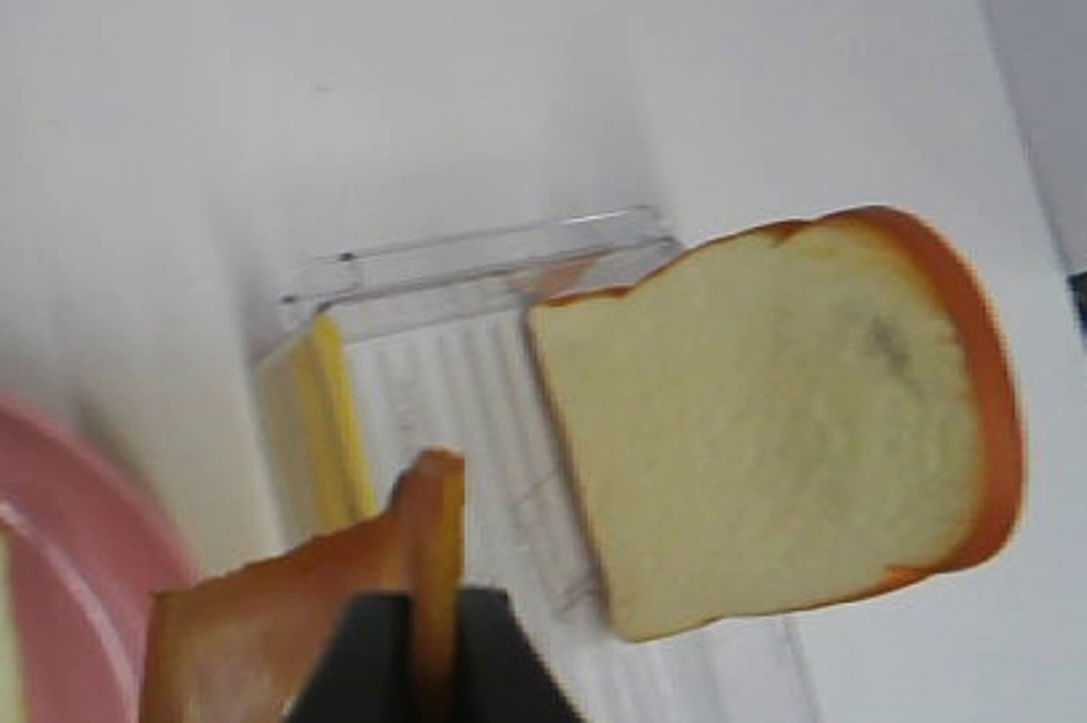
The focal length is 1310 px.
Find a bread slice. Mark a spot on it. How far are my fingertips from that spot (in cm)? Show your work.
Where the fingertips would meet: pixel (416, 684), depth ≈ 12.1 cm
Bread slice: pixel (786, 409), depth ≈ 34.9 cm
Ahead = object depth - fingertip depth = 34.9 - 12.1 = 22.8 cm
Right of the fingertips ≈ 9.8 cm
Down from the fingertips ≈ -1.3 cm
Straight-line distance = sqrt(ahead^2 + right^2 + down^2) = sqrt(22.8^2 + 9.8^2 + (-1.3)^2) = 24.9 cm
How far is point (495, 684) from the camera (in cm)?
9.7
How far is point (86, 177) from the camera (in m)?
0.351
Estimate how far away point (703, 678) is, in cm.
42.9
